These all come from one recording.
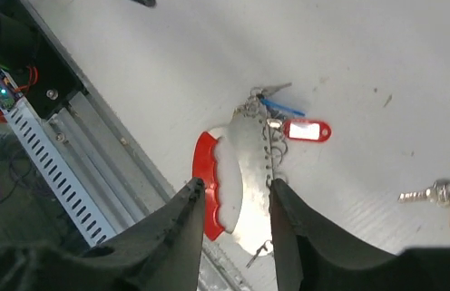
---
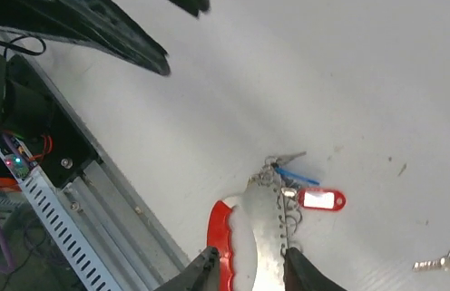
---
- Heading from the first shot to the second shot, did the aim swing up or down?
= up
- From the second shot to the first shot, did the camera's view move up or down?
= down
